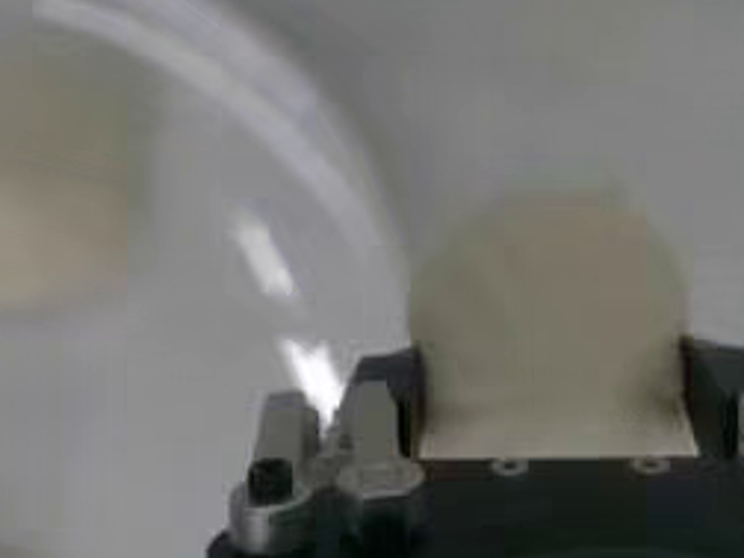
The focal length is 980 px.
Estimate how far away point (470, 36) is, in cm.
36.4
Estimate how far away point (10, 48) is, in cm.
29.8
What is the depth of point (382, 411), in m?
0.179
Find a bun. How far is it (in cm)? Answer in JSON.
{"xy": [547, 296], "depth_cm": 21.9}
